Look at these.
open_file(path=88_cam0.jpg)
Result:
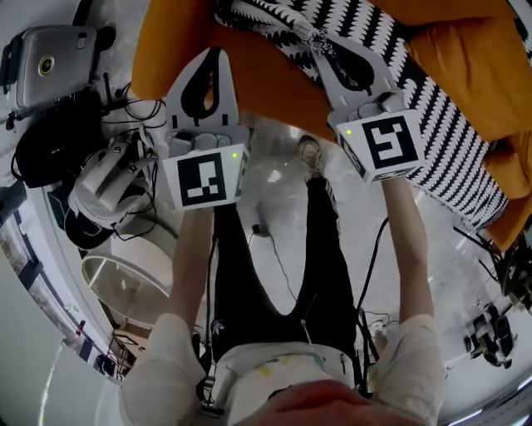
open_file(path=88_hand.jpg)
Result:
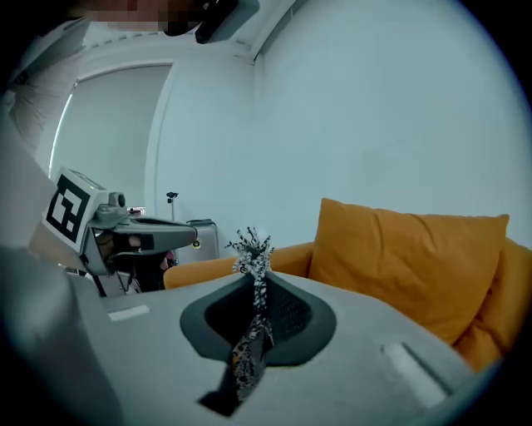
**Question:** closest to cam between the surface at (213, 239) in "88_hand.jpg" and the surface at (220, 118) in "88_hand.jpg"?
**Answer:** I'd say the surface at (213, 239) in "88_hand.jpg".

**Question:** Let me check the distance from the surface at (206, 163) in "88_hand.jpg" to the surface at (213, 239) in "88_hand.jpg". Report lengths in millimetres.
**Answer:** Around 685 millimeters.

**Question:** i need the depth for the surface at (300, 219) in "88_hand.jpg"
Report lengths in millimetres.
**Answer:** I'd estimate 752 millimeters.

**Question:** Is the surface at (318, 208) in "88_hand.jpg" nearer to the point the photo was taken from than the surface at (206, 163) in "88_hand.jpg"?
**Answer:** Yes.

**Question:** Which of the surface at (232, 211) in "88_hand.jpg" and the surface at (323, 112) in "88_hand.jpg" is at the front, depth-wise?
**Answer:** The surface at (323, 112) in "88_hand.jpg" is closest.

